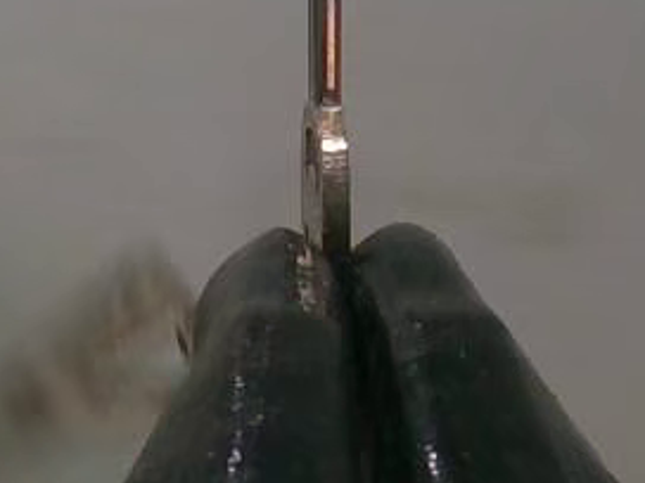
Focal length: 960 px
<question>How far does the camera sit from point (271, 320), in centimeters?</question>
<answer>7 centimeters.</answer>
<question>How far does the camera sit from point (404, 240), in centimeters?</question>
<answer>9 centimeters.</answer>
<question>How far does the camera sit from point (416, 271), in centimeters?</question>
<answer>8 centimeters.</answer>
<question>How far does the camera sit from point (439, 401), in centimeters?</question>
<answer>7 centimeters.</answer>
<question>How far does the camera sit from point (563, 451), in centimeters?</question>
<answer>7 centimeters.</answer>
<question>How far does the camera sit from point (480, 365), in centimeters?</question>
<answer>7 centimeters.</answer>
